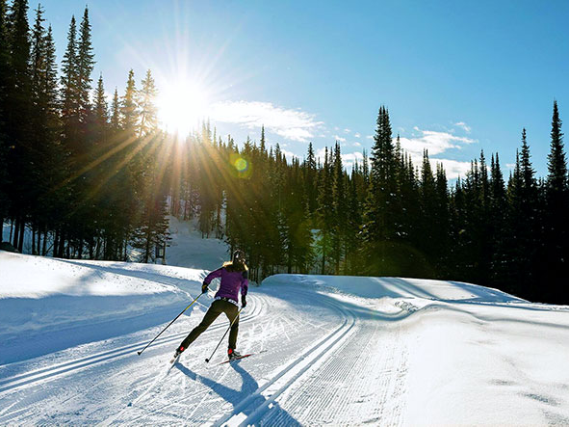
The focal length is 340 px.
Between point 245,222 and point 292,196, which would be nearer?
point 245,222

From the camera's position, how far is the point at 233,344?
274 inches

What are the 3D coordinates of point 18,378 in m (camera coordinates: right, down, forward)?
(-4.03, 2.50, 5.14)

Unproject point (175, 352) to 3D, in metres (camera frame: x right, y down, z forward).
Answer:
(-2.18, 2.78, 6.84)

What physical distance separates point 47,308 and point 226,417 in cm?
741

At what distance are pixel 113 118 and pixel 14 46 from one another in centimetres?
1654

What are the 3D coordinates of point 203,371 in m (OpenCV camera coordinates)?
(-1.43, 2.80, 6.05)

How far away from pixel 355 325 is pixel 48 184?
25.6 meters

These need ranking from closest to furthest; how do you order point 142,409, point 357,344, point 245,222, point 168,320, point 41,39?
point 142,409
point 357,344
point 168,320
point 41,39
point 245,222

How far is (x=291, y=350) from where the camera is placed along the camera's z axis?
7.66m

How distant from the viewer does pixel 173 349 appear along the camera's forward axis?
7.34 metres

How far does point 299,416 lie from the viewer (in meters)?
4.41

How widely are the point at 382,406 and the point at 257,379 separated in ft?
6.69

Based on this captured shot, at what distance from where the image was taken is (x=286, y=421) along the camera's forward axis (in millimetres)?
4282

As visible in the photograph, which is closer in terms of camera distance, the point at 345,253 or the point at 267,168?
the point at 345,253

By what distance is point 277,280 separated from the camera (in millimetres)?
32744

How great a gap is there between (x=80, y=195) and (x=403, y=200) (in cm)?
3396

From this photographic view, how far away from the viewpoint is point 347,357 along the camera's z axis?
743 centimetres

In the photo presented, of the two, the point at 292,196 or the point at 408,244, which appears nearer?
the point at 408,244

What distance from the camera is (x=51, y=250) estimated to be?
4125cm

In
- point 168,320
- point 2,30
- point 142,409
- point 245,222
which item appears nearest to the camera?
point 142,409

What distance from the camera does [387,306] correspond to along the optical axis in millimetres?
17576

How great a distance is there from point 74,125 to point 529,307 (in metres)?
39.2
